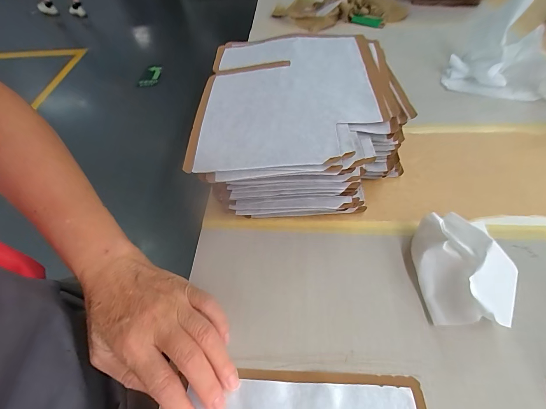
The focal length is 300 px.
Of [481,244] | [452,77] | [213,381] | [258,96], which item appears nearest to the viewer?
[213,381]

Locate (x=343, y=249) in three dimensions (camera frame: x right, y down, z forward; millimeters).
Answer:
(74, 48, 312)

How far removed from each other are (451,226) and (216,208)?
0.793ft

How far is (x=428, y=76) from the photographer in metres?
0.496

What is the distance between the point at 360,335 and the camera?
0.858 feet

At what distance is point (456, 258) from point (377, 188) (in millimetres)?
123

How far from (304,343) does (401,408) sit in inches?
3.33

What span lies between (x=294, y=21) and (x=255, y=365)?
0.682 metres

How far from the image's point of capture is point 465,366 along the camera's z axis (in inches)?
9.54

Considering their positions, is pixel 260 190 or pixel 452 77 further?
pixel 452 77

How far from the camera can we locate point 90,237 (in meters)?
0.269

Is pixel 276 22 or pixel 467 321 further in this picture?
pixel 276 22

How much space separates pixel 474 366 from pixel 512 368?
2.8 cm

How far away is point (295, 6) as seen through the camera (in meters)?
0.694

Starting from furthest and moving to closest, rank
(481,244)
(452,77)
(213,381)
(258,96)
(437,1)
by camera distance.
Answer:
(437,1) > (452,77) > (258,96) > (481,244) > (213,381)

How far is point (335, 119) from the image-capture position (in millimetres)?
289

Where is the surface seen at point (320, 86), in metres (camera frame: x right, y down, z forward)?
(0.050, -0.127, 0.318)

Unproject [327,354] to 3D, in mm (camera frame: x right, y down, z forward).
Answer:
(46, 128, 252)

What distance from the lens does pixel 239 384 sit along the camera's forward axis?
0.240 metres

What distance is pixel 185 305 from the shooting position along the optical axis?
0.248 metres

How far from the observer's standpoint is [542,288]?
277 mm

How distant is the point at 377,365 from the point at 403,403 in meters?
0.030

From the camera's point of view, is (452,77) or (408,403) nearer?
(408,403)
